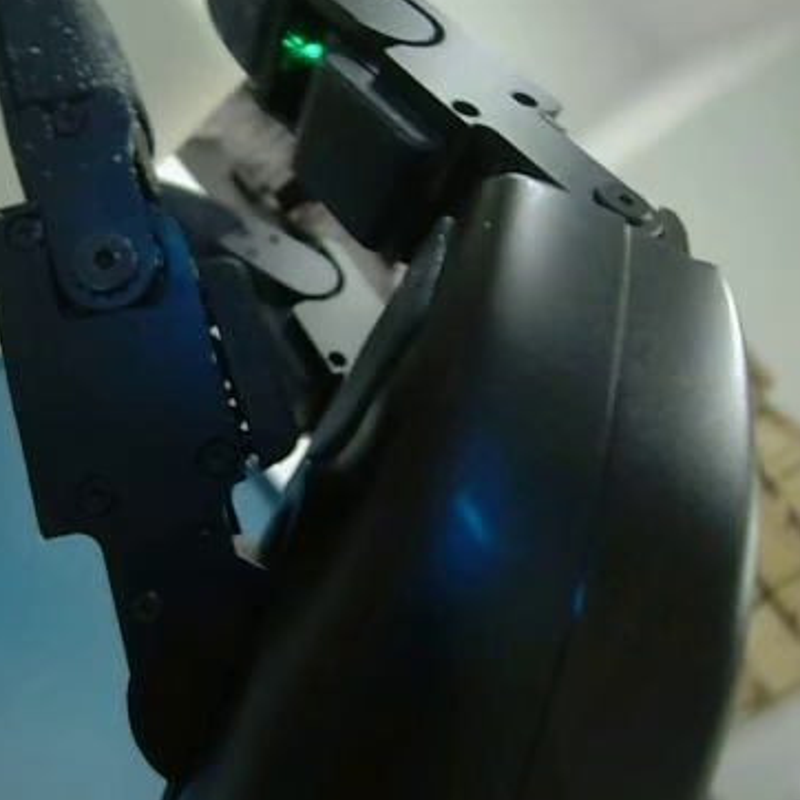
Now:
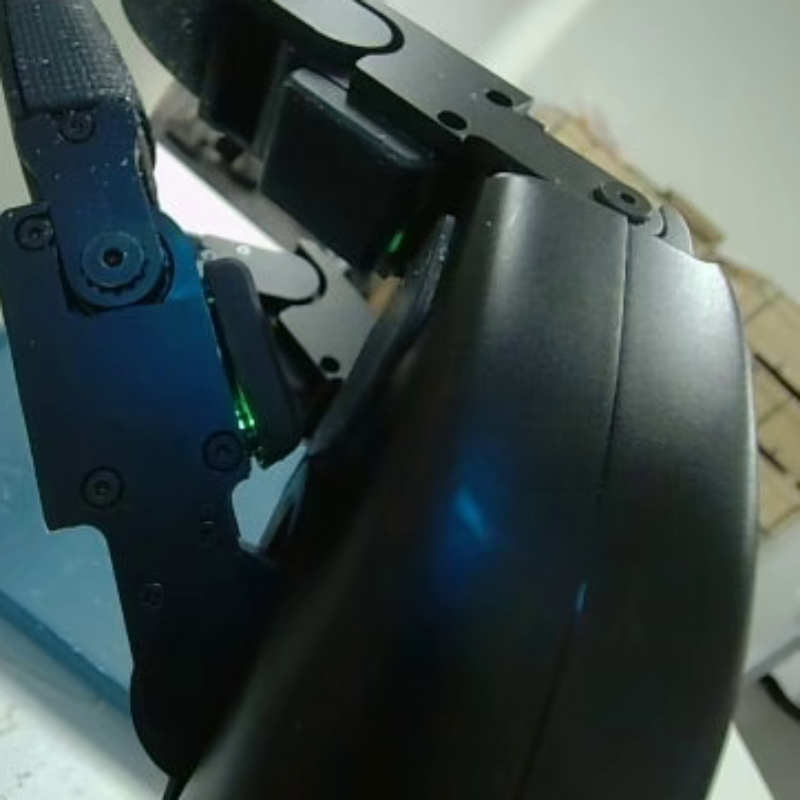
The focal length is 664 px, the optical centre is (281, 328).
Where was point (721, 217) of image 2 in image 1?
[775, 363]
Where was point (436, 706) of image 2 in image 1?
on the gripper
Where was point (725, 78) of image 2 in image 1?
[798, 221]
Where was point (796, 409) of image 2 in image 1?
out of view
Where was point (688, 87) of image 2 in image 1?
[757, 223]
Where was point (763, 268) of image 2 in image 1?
out of view
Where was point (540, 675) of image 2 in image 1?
on the gripper
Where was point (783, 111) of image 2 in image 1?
out of view
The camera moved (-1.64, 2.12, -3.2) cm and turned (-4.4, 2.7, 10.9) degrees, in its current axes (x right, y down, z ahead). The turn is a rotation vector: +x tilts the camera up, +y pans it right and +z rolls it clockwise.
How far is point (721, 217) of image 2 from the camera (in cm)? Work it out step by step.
In image 1: (775, 363)
Lens distortion: small
Corrected for the turn = (775, 363) rotated by (4.4, -2.7, -10.9) degrees = (723, 224)
Parallax in y = 224 - 217 = 7 px, too small to triangulate
Depth ≈ 288.6 cm
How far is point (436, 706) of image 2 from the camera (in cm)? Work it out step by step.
In image 1: it moves with the camera, so can't triangulate
Depth ≈ 5.2 cm
